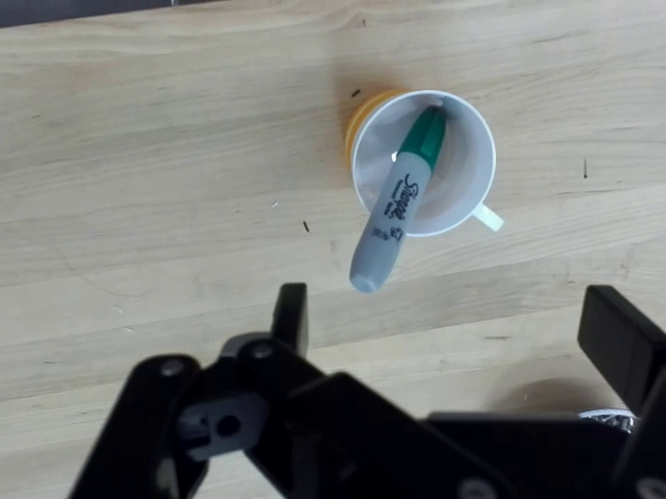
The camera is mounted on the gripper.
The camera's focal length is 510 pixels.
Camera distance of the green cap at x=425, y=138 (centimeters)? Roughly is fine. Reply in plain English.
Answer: Along the camera's viewing axis, the green cap at x=425, y=138 is 28 centimeters out.
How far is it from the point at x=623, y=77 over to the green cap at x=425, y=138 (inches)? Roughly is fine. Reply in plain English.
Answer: The segment joining the point at x=623, y=77 and the green cap at x=425, y=138 has a length of 6 inches.
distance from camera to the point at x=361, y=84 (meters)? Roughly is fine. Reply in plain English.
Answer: The point at x=361, y=84 lies at roughly 0.32 meters from the camera.
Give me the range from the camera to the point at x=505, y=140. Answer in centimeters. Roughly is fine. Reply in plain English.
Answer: The camera sees the point at x=505, y=140 at a depth of 33 centimeters.
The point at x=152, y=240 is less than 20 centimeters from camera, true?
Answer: No.
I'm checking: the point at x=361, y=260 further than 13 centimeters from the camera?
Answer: Yes.
